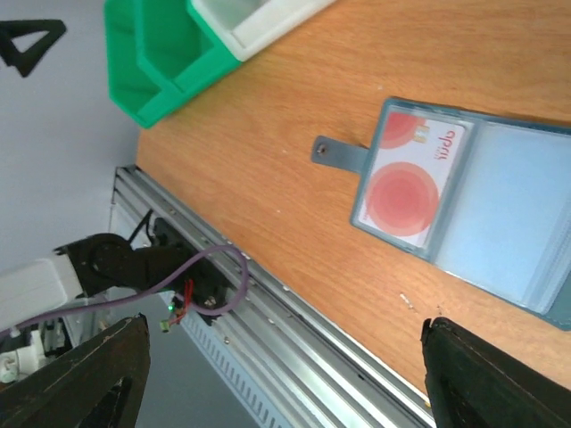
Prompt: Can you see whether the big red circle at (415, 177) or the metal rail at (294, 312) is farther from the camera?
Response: the metal rail

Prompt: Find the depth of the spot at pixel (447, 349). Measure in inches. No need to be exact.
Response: 3 inches

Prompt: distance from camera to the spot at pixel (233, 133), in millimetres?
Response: 413 millimetres

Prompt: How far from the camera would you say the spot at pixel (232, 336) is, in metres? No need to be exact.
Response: 0.41 metres

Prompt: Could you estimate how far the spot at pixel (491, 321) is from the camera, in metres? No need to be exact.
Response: 0.22 metres

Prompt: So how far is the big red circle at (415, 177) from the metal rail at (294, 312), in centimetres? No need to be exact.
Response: 19 centimetres

